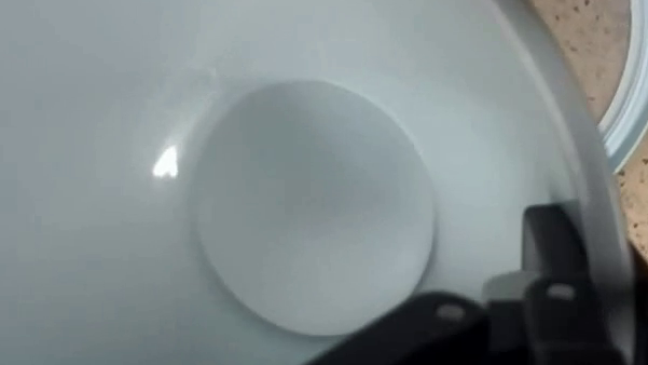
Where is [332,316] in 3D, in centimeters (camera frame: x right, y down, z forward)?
(0.3, 4.1, 24.0)

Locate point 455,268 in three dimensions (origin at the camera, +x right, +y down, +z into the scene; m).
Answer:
(0.037, 0.024, 0.217)

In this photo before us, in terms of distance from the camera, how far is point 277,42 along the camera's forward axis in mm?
211

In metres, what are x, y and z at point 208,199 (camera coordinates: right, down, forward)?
(-0.034, 0.005, 0.245)

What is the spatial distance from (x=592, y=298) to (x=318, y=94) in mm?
119

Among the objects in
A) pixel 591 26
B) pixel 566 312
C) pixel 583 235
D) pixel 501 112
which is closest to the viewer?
pixel 566 312

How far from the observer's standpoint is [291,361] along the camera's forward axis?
24.5cm

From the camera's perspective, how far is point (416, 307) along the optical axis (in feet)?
0.397

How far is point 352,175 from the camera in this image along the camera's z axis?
8.99 inches

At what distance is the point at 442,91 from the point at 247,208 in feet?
0.256

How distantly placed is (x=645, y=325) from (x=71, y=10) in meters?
0.148

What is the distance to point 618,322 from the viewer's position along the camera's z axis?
13.1 centimetres

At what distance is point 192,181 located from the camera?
245 mm

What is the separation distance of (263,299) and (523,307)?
135mm

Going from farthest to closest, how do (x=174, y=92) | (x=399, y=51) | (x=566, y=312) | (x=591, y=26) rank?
(x=591, y=26) → (x=174, y=92) → (x=399, y=51) → (x=566, y=312)

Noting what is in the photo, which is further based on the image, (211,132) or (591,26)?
(591,26)

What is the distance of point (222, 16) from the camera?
20.5 centimetres

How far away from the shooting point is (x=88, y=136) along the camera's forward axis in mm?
227

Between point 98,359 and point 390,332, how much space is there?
139 millimetres

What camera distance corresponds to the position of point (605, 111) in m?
0.325

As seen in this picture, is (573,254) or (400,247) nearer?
(573,254)
